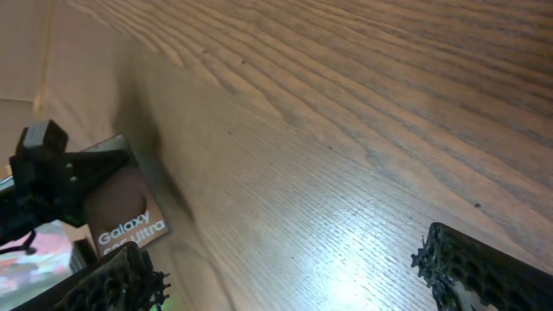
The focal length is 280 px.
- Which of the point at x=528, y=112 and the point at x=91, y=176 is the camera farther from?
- The point at x=91, y=176 is the more distant one.
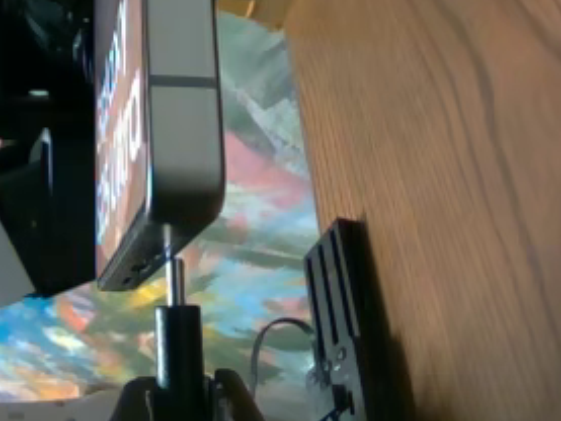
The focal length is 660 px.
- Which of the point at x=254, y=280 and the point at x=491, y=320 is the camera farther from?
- The point at x=254, y=280 is the more distant one.
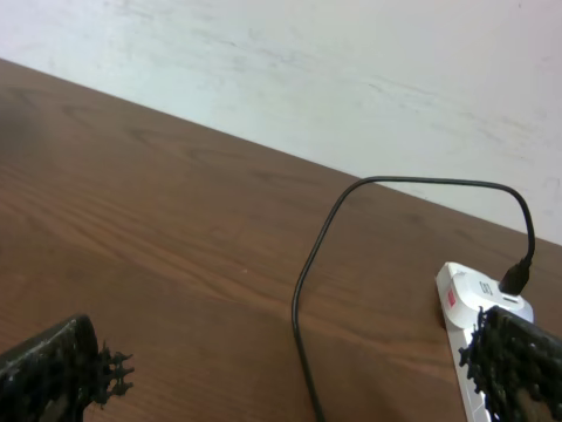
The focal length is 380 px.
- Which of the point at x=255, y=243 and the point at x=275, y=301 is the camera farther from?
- The point at x=255, y=243 is the more distant one.
